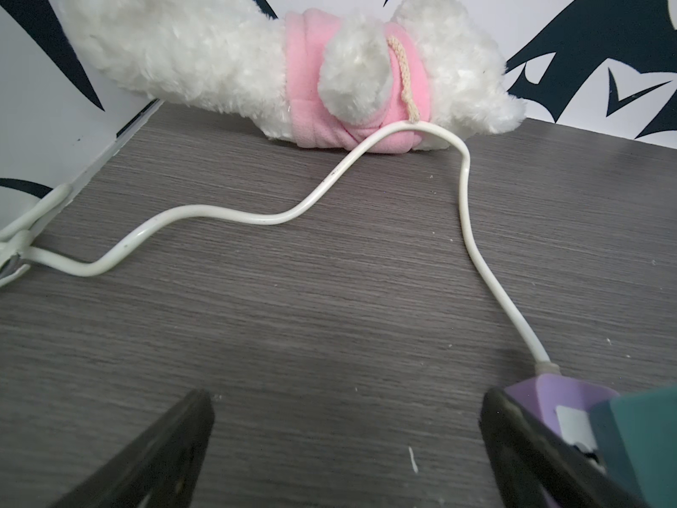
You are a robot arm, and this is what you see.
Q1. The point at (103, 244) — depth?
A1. The depth is 7.2 in.

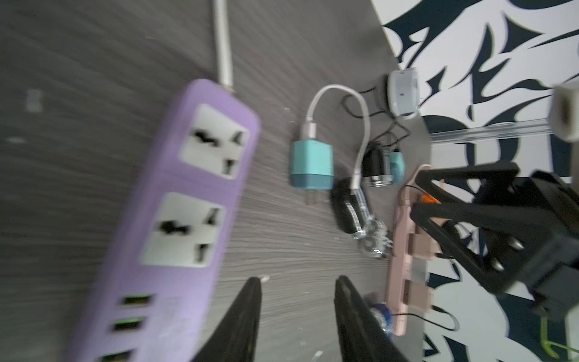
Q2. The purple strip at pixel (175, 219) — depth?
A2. The depth is 4.1 in.

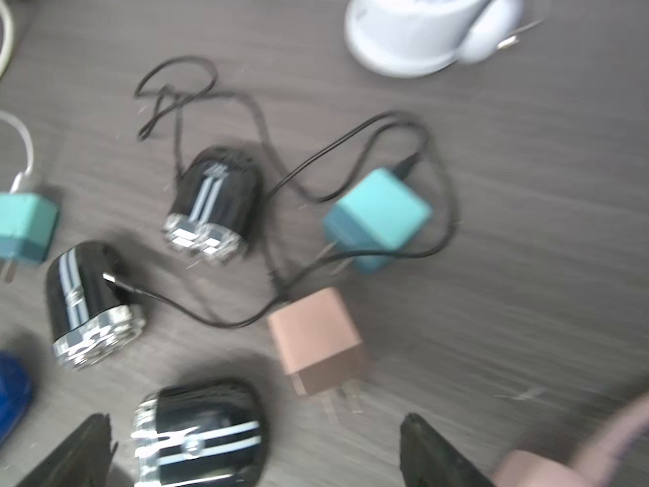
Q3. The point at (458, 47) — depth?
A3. The depth is 8.9 in.

